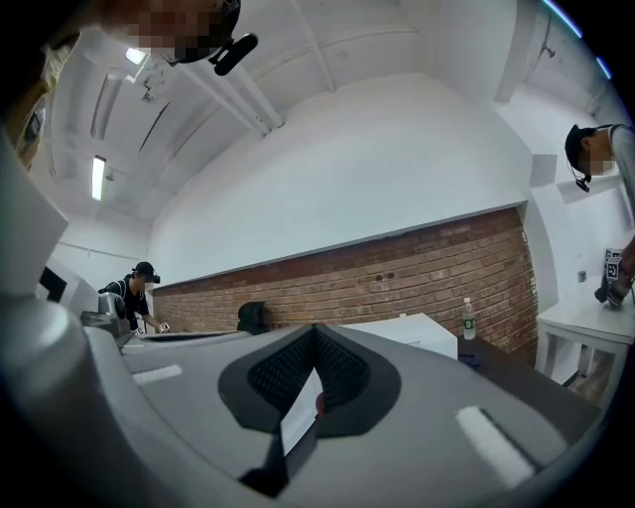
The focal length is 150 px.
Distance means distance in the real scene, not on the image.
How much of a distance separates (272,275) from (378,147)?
1.20 meters

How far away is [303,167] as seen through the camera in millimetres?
1039

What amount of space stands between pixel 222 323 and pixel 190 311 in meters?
0.75

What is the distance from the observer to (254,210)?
1.14m

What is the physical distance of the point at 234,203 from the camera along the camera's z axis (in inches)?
49.93

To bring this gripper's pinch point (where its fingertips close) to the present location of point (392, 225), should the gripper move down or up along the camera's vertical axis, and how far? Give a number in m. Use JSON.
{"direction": "up", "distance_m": 0.192}

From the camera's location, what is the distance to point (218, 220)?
4.343 feet

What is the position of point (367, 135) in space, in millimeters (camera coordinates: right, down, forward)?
(364, -841, 892)

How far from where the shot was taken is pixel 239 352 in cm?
6.3

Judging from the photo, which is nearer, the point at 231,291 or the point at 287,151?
the point at 287,151

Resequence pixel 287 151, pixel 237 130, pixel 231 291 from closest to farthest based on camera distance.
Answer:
pixel 287 151 < pixel 231 291 < pixel 237 130

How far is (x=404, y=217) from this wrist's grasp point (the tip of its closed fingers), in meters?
0.82

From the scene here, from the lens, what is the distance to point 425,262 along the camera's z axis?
0.76 meters

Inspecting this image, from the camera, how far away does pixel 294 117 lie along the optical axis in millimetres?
1229

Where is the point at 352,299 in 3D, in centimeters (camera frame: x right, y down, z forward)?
(21.8, 29.2, 88.4)

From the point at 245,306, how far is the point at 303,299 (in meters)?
0.48

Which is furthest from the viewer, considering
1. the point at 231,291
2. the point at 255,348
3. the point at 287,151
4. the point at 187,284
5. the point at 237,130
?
the point at 187,284

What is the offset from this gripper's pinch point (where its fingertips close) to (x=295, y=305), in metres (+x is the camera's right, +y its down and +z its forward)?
(-0.148, 0.323, 0.909)

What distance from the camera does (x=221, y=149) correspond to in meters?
1.64

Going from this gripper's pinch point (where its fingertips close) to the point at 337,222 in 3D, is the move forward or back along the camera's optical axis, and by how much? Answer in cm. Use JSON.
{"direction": "forward", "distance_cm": 75.8}

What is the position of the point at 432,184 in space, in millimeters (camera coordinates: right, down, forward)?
(657, -388, 691)

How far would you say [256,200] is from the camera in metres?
1.16

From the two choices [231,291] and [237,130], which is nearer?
[231,291]

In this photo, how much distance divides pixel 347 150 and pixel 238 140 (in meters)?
1.56

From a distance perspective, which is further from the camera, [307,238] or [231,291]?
[231,291]

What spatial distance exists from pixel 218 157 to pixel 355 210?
2090mm

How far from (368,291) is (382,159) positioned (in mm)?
837
